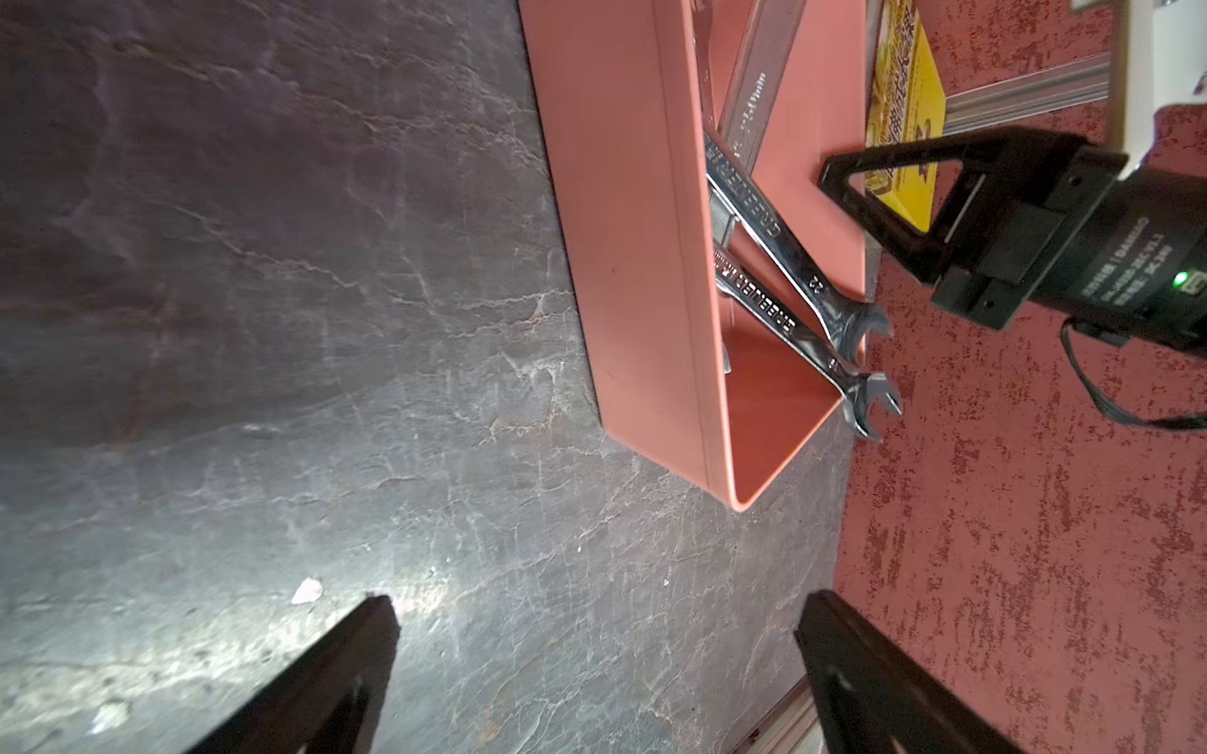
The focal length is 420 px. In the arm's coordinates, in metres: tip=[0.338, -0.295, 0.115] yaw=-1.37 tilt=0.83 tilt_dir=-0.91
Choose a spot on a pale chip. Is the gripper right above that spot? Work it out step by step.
Pale chip: pixel (307, 589)
Where the gripper would land: (417, 482)
Error right in the picture ≈ -0.039 m
Error up in the picture ≈ -0.026 m
Picture right, in the arm's axes = (cos(yaw), sin(yaw)) = (cos(-1.37), sin(-1.37)) = (0.199, -0.980)
Picture up, in the arm's axes = (-sin(yaw), cos(yaw)) = (0.980, 0.199)
Move = error right × picture right + error up × picture up = -0.039 × (0.199, -0.980) + (-0.026) × (0.980, 0.199) = (-0.033, 0.033) m
Goal = tip + move = (0.338, -0.295) + (-0.033, 0.033) = (0.305, -0.262) m
Distance to move = √((-0.033)² + 0.033²) = 0.047 m
Lined up (within 0.02 m)? 0.047 ≥ 0.02, so no
